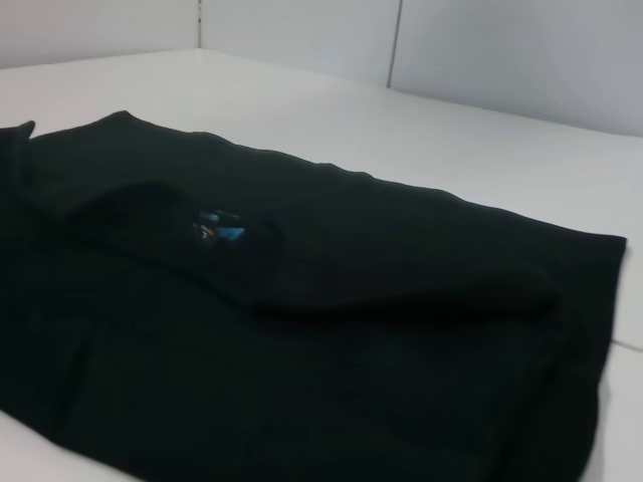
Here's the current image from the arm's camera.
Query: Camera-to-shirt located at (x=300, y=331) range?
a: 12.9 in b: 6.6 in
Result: a
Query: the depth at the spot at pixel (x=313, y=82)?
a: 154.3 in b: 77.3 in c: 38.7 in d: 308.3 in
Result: c
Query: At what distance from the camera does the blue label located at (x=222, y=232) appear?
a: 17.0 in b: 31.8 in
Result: a
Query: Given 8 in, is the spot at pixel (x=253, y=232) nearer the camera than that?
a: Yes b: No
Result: b
